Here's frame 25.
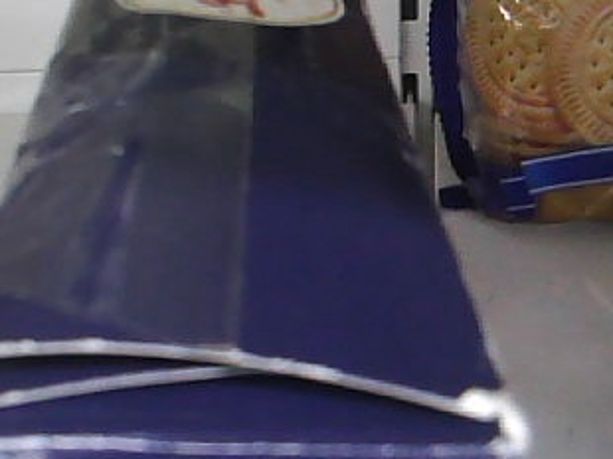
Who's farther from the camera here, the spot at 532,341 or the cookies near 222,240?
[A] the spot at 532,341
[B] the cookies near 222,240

[A] the spot at 532,341

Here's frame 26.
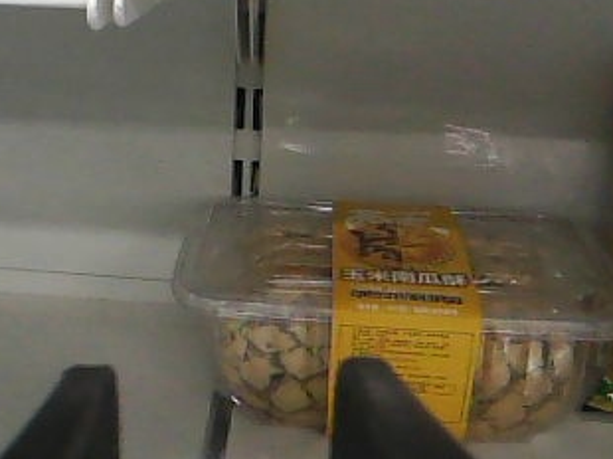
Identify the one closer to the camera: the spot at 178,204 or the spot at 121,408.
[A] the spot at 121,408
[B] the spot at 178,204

[A] the spot at 121,408

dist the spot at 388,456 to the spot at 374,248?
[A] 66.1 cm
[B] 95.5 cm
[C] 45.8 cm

[C] 45.8 cm

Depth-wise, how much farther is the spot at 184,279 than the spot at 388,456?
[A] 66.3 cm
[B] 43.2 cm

[B] 43.2 cm

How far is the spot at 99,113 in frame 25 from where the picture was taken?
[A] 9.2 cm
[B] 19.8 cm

[A] 9.2 cm

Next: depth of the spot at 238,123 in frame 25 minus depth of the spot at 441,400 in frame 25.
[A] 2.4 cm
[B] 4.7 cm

[A] 2.4 cm

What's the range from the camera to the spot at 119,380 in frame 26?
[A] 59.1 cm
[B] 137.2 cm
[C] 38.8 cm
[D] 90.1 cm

[A] 59.1 cm

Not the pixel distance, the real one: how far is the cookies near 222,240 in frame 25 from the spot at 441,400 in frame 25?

2.1 cm

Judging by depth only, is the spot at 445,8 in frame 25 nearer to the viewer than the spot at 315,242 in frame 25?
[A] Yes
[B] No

[B] No

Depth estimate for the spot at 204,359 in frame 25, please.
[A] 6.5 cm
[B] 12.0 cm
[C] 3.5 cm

[A] 6.5 cm

